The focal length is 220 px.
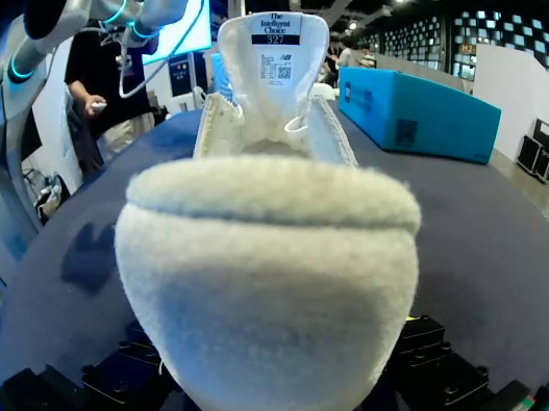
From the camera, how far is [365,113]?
0.404m

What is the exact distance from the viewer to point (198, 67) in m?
3.776

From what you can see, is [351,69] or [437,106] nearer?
[437,106]

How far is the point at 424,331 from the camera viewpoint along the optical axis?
54 mm

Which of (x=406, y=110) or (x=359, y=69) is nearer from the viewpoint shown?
(x=406, y=110)

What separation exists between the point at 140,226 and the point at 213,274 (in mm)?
21

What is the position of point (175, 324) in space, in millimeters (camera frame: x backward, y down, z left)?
(-41, 27, 23)

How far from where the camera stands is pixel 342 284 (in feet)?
0.131

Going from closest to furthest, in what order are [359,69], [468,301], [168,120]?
[468,301], [359,69], [168,120]

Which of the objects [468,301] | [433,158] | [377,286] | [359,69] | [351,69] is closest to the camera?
[377,286]

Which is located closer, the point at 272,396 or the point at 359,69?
the point at 272,396

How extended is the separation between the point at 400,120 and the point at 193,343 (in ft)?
1.265

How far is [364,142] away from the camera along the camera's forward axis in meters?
0.373

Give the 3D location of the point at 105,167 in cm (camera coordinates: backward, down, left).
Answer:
(-42.2, -10.7, 41.9)

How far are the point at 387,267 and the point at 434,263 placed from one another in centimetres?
15.4

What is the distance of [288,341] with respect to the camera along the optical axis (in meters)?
0.040

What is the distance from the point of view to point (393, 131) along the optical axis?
31.4 cm

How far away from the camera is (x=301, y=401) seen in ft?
0.142

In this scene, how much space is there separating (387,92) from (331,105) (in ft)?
1.378

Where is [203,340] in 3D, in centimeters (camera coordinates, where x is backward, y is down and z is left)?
(-4.1, 3.0, 1.7)

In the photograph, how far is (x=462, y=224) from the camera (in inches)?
7.00

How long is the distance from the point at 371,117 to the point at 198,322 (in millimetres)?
438
